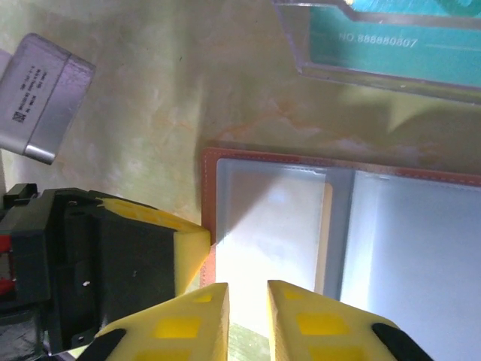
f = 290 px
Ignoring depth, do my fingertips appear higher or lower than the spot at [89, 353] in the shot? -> higher
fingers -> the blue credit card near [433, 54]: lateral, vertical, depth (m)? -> 0.065 m to the right, 0.070 m up and 0.041 m forward
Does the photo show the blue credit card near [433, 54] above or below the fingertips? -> above
